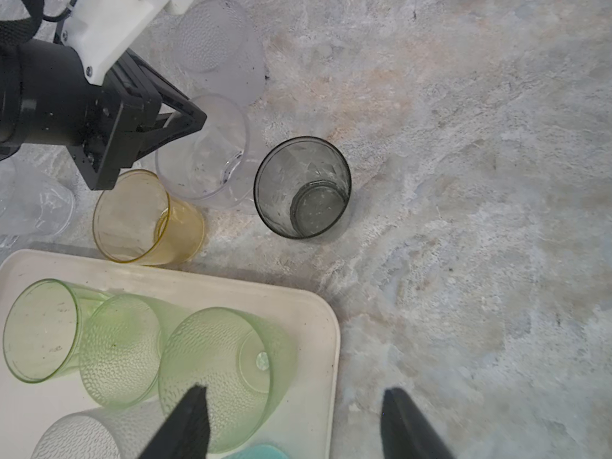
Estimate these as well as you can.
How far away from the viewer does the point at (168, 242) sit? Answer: 30.1 centimeters.
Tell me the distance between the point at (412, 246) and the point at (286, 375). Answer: 14.7 centimeters
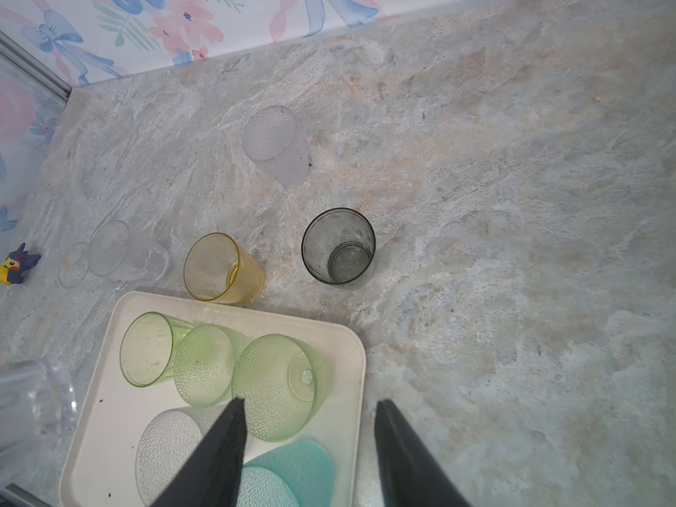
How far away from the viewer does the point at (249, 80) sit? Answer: 48.5 centimeters.
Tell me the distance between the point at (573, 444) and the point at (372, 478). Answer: 17.8 centimeters
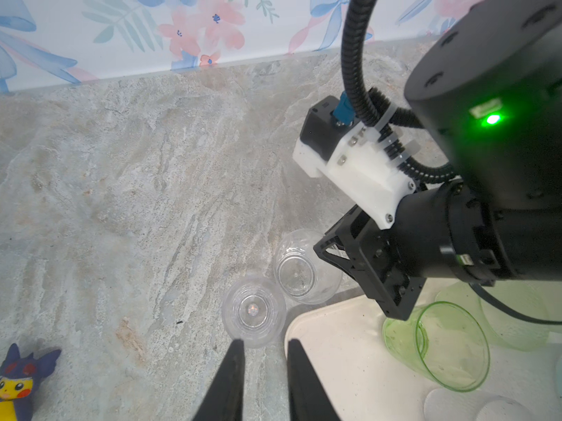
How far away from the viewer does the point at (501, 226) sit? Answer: 12.0 centimeters.
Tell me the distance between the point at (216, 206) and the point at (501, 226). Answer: 30.1 centimeters
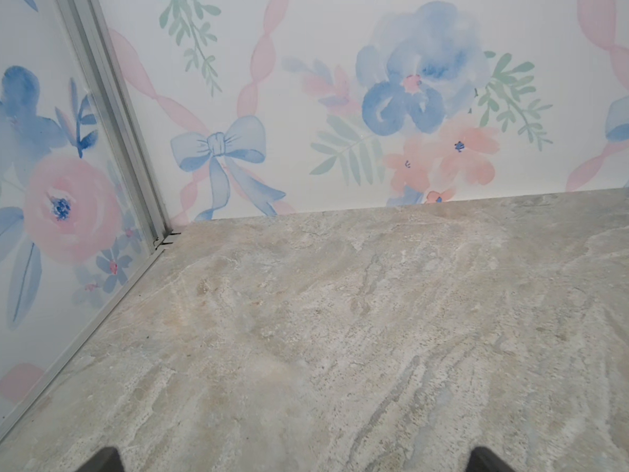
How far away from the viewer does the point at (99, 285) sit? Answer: 44.4 centimeters.
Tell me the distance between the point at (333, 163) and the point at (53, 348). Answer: 40.1 centimeters
